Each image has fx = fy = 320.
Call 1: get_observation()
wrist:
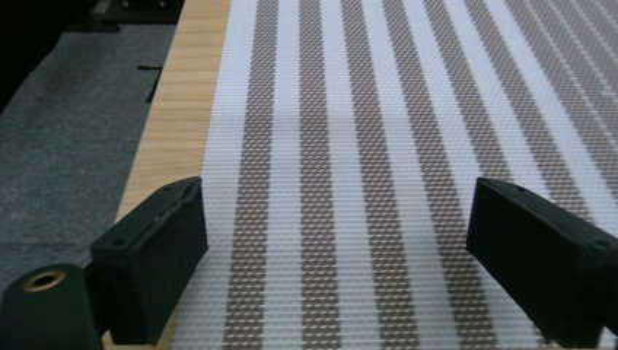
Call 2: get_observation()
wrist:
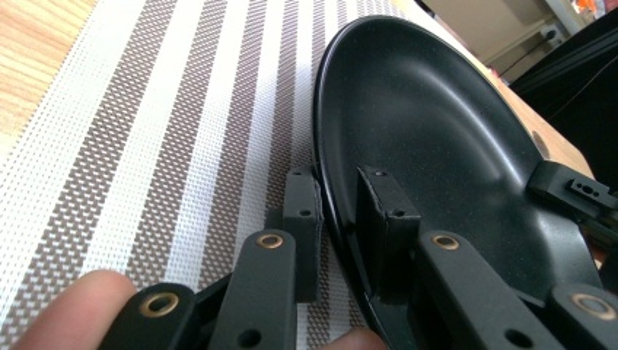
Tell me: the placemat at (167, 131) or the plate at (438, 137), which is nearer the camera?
placemat

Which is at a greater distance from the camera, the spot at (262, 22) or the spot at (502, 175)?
spot at (502, 175)

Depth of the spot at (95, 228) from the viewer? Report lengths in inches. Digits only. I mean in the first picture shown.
30.9

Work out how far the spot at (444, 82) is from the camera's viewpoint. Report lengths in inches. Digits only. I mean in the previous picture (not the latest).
5.6

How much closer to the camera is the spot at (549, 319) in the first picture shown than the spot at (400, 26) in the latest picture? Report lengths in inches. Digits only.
5.3

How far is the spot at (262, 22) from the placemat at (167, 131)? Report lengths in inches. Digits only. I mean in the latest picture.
3.8

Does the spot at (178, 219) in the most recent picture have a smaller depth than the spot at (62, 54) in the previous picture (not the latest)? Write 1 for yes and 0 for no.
1

